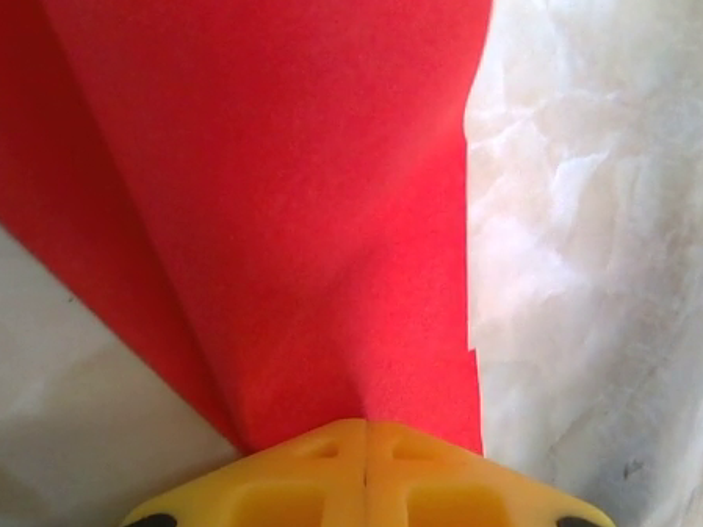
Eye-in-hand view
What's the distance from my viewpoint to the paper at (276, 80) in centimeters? 7.1 cm
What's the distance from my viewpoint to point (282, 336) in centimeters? 8.0 cm
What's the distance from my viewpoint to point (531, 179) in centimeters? 11.3 cm
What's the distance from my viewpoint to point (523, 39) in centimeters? 10.2 cm
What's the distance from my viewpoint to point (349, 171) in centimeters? 8.1 cm
